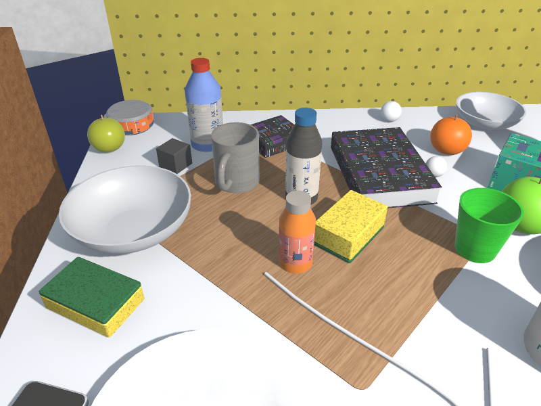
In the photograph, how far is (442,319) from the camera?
0.561 meters

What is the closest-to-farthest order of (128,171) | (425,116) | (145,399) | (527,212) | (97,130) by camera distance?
(145,399) → (527,212) → (128,171) → (97,130) → (425,116)

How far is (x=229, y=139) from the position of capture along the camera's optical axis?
76.7 cm

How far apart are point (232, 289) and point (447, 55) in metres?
0.840

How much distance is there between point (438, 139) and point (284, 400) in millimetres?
533

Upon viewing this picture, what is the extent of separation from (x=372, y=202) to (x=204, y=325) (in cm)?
28.6

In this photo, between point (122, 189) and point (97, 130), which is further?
point (97, 130)

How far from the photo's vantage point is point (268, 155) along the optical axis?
829 millimetres

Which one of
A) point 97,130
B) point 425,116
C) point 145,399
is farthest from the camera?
point 425,116

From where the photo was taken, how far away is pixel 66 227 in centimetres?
63.3

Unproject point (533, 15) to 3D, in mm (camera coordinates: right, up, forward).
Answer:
(596, 425, 1075)

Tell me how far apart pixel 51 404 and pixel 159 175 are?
35.4cm

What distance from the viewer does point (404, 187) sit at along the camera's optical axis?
0.710 metres

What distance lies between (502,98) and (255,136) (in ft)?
1.764

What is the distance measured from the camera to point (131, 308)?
1.843 ft

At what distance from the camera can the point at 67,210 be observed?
659 millimetres

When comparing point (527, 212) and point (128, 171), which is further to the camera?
point (128, 171)

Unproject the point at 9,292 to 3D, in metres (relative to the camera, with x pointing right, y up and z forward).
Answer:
(-0.450, -0.154, 0.818)

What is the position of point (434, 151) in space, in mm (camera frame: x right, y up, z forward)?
(293, 91, 848)

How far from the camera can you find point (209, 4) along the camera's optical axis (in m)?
1.026

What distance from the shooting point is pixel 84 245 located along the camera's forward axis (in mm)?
600

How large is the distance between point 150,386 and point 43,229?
0.597 meters

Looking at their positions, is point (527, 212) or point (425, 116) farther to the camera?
point (425, 116)
